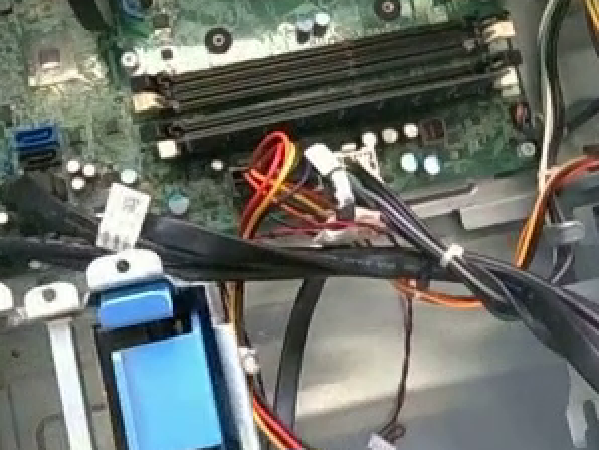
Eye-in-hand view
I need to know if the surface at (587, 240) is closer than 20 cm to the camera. nope
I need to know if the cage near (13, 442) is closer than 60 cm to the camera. yep
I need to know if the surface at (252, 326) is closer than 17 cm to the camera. nope
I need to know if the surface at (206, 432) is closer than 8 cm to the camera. nope
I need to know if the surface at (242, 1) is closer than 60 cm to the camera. yep
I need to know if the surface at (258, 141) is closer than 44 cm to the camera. yep
